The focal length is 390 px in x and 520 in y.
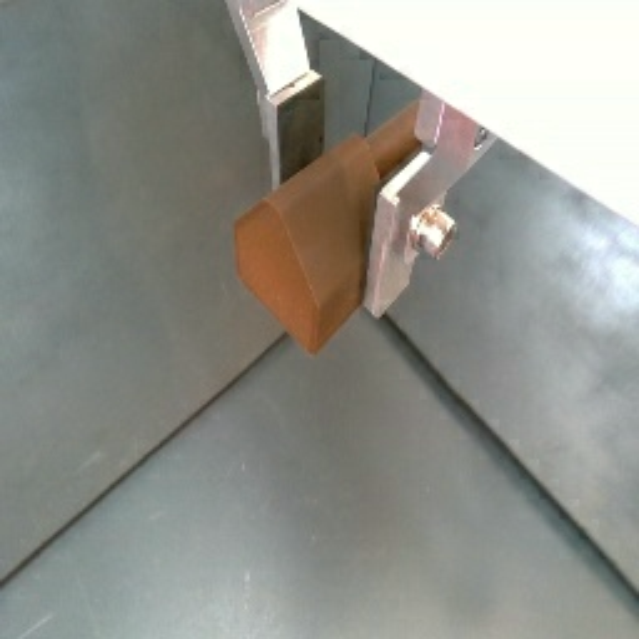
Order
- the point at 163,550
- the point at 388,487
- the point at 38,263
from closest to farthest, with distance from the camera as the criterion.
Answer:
the point at 38,263
the point at 163,550
the point at 388,487

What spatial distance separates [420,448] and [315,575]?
99 mm

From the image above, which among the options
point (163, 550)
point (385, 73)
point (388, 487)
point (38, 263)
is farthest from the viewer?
point (385, 73)

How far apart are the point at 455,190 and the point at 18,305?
0.291 m

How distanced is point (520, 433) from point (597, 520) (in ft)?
0.186

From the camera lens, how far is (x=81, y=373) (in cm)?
23.6

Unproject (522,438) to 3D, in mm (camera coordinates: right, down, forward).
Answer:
(144, 59, 266)

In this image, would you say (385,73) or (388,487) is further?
(385,73)

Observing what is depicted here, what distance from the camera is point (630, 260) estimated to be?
0.790 ft

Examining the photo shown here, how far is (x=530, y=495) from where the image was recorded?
0.877ft

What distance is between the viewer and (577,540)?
0.256m

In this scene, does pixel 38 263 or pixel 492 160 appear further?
pixel 492 160

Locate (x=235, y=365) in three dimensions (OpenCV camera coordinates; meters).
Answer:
(-0.056, 0.024, 0.289)

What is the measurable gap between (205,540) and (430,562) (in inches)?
5.60

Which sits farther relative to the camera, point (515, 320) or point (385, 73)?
point (385, 73)

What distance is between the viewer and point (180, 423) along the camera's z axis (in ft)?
0.889

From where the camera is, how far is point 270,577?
23.7cm

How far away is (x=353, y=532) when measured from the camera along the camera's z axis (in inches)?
9.90

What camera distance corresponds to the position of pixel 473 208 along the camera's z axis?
287 millimetres

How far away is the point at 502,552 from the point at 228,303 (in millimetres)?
222

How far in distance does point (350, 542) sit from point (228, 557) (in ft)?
0.253

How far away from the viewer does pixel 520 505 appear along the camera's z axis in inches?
10.38

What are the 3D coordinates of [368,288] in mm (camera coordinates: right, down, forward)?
(19, -8, 129)
